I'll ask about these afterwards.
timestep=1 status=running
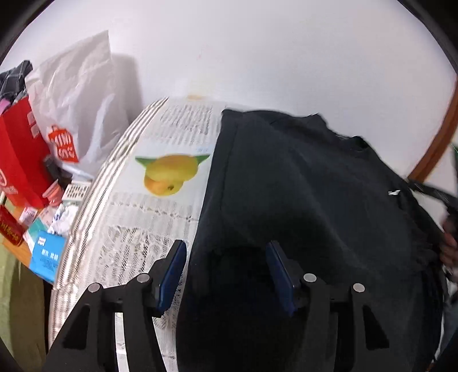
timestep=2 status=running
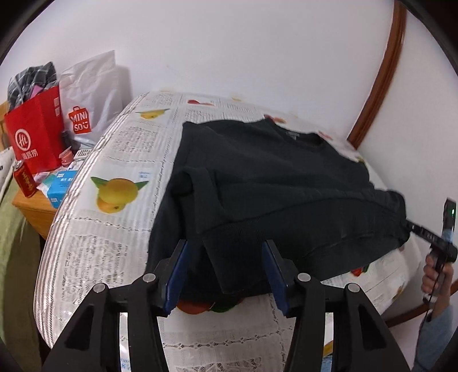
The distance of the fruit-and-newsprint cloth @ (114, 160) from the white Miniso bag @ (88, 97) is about 13.7 inches.
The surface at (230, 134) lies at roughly 13.3 inches from the camera.
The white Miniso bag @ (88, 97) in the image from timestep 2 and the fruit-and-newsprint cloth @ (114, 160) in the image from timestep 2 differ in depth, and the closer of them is the fruit-and-newsprint cloth.
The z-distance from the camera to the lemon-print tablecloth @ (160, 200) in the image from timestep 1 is 6.1 inches.
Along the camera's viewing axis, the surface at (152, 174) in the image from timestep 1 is 6.8 inches out.
